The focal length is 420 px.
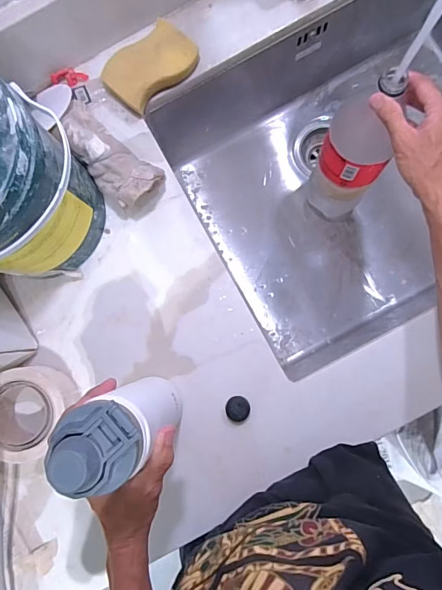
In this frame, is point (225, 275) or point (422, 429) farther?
point (422, 429)

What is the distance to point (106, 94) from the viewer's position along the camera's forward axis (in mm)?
563

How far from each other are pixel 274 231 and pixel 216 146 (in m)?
0.19

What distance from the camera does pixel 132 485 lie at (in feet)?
1.21

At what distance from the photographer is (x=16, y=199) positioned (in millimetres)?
343

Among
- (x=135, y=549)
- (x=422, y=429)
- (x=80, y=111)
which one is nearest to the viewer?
(x=135, y=549)

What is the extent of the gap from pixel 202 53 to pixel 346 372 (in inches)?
17.90

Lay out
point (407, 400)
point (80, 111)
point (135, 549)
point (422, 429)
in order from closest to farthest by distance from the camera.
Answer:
point (135, 549) → point (407, 400) → point (80, 111) → point (422, 429)

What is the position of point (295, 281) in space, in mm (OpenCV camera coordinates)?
(132, -23, 738)

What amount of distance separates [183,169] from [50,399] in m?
0.47

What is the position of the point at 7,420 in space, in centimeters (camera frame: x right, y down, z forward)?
(-25.9, 15.2, 50.2)

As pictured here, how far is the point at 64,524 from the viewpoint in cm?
50.8

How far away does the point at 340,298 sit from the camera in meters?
0.72

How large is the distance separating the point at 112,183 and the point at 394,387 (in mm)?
417

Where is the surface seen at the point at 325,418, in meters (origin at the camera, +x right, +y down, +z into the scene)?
(0.126, 0.148, 0.499)

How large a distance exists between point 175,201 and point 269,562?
1.332 feet

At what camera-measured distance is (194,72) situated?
554mm

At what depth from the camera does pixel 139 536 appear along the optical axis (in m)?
0.38

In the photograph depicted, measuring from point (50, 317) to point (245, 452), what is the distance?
0.30 metres

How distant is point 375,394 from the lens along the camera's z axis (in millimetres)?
497

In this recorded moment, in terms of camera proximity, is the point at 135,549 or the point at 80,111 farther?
the point at 80,111

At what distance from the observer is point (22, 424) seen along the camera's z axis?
0.52m

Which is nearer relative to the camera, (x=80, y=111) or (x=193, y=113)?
(x=80, y=111)
